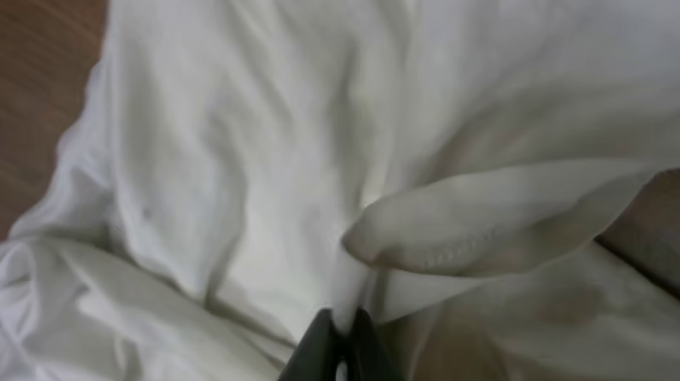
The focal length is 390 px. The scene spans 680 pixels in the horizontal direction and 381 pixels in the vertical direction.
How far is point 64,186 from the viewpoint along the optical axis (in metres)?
0.17

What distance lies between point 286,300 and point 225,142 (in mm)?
81

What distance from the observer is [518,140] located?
0.429 feet

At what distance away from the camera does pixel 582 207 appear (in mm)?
134

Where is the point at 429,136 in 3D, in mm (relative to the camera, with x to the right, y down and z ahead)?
(31, -18, 134)

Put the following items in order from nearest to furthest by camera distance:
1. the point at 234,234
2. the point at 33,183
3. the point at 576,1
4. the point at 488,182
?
the point at 576,1, the point at 488,182, the point at 234,234, the point at 33,183

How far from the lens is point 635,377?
15.7 cm

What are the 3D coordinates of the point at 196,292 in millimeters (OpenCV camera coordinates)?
(-64, 46, 176)

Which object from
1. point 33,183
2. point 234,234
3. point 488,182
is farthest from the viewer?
point 33,183

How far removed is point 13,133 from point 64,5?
6.9cm

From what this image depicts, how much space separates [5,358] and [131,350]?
0.193 ft

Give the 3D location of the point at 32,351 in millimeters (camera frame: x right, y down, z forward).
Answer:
(-136, 71, 174)

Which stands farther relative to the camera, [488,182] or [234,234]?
[234,234]

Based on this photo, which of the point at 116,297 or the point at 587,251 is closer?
the point at 587,251

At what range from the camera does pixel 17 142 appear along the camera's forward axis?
182 millimetres

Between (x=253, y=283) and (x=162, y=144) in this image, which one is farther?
(x=253, y=283)

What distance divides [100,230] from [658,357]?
24.7cm

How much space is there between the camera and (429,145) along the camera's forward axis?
13.5cm

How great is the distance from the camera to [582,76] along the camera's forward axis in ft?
0.39

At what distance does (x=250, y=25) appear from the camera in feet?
0.38

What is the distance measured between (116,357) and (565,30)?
9.17 inches

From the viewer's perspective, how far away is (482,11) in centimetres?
11.3

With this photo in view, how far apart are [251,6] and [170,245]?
99mm
